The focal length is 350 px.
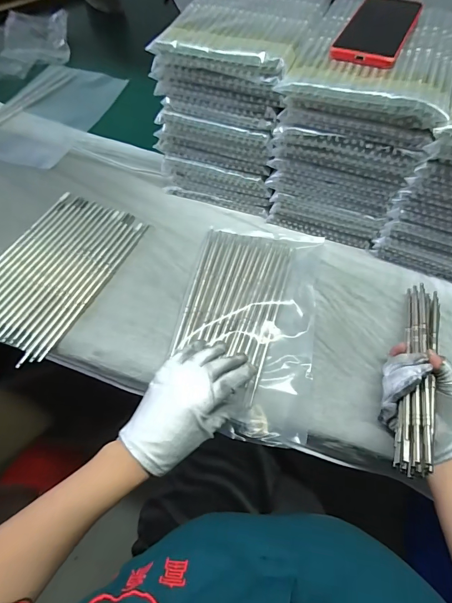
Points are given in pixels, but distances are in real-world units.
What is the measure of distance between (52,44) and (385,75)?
2.831 feet

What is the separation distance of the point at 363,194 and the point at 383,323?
7.17 inches

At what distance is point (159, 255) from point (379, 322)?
0.341 metres

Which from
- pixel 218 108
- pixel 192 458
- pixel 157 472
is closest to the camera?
pixel 157 472

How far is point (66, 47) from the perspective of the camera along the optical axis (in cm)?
90.0

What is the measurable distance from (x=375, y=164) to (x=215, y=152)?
237 mm

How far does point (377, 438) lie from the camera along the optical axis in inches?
14.92

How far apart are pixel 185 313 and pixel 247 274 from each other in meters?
0.109

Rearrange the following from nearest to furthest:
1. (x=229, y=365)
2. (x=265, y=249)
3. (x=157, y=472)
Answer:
(x=157, y=472) → (x=229, y=365) → (x=265, y=249)

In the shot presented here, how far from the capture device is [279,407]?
40.2 centimetres

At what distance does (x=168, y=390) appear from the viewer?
1.144ft

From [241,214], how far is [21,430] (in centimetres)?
55.7

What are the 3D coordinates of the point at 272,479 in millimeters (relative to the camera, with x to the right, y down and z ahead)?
(64, 244, 458)

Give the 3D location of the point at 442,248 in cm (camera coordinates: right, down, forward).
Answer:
(30.7, -7.4, 47.7)

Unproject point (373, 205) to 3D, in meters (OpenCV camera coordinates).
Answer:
(0.210, -0.136, 0.490)

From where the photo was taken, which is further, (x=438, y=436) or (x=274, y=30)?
(x=274, y=30)

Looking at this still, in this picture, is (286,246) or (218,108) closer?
(218,108)

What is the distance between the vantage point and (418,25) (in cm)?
46.3

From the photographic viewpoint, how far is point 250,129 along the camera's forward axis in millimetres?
493

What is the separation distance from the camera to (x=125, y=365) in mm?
445

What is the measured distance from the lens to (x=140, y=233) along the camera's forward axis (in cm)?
57.4

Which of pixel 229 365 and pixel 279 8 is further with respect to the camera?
pixel 279 8

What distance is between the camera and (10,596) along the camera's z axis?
28.2 centimetres
